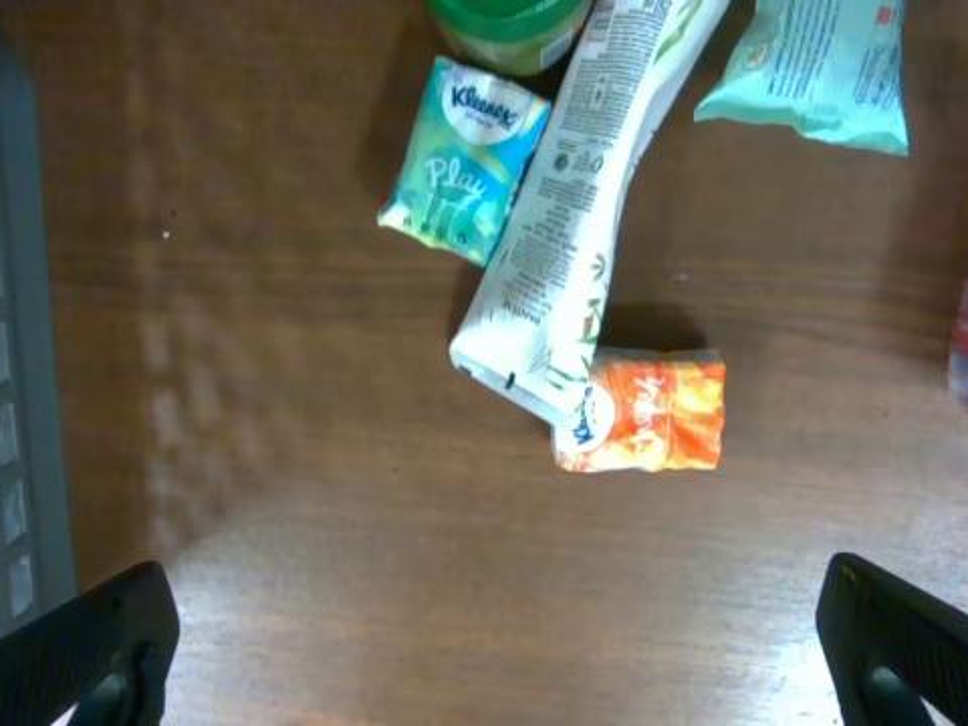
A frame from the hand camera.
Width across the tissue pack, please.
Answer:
48 mm.
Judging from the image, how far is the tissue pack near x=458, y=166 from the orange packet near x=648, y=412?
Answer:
133 mm.
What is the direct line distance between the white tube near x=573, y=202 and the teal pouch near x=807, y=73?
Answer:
99 mm.
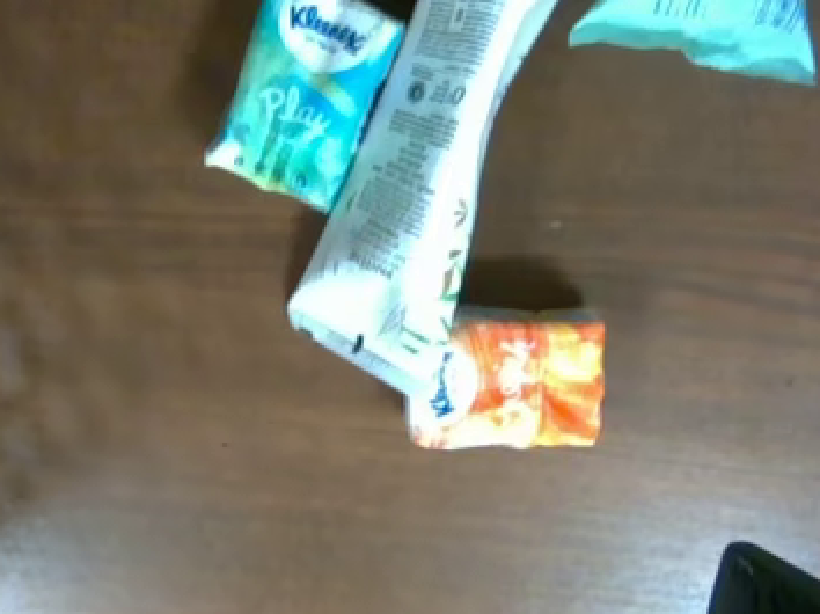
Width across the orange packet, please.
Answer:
60 mm.
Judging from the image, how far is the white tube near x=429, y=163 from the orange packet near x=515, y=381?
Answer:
91 mm.
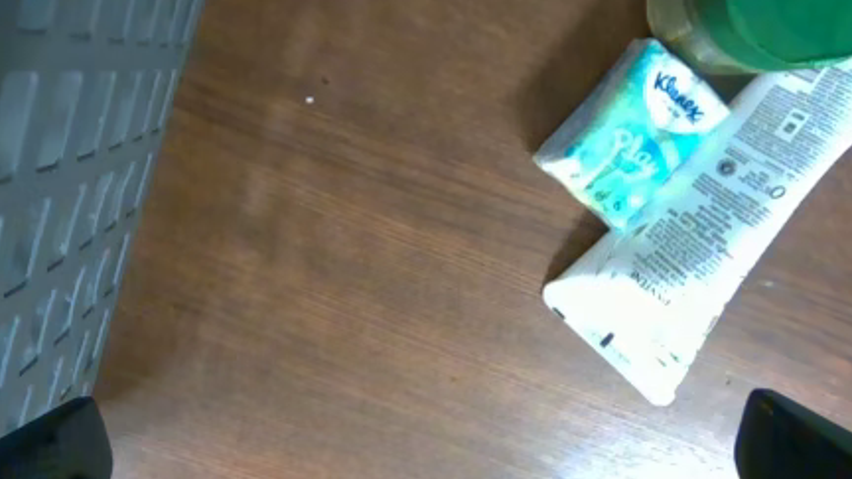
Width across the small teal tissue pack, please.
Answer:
49 mm.
